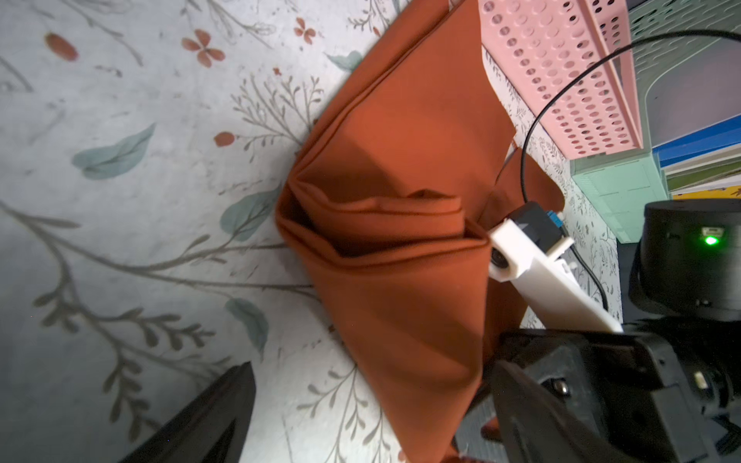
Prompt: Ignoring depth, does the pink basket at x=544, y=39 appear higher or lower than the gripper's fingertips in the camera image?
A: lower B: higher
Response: B

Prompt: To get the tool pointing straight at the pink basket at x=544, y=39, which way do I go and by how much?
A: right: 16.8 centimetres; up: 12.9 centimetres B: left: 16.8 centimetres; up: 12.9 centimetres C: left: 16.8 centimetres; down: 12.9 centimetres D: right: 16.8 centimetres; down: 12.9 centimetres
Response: A

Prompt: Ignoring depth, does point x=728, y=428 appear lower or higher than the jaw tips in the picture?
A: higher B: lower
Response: B

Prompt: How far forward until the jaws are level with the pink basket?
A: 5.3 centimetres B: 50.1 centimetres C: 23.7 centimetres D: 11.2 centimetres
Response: C

